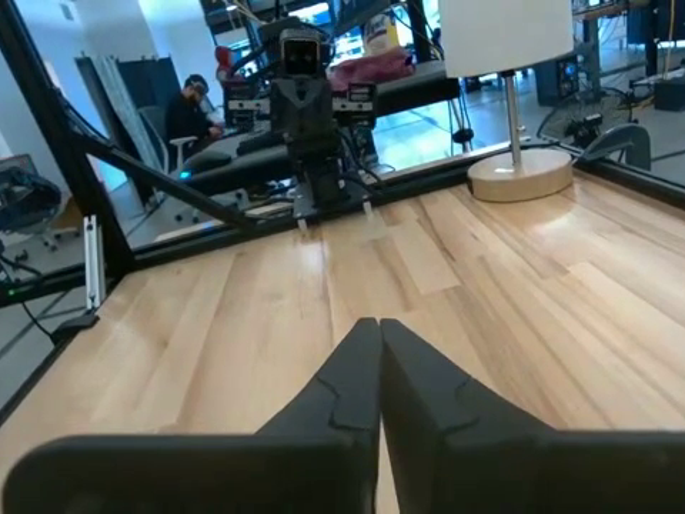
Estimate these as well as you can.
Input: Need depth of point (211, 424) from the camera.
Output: Approximately 36.6 centimetres
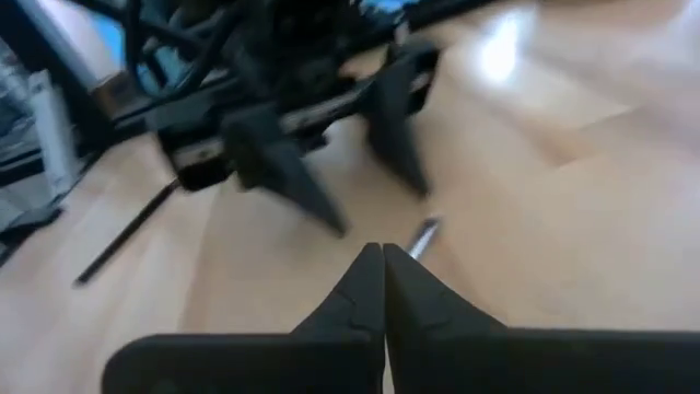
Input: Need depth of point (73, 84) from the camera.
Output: Approximately 42.5 centimetres
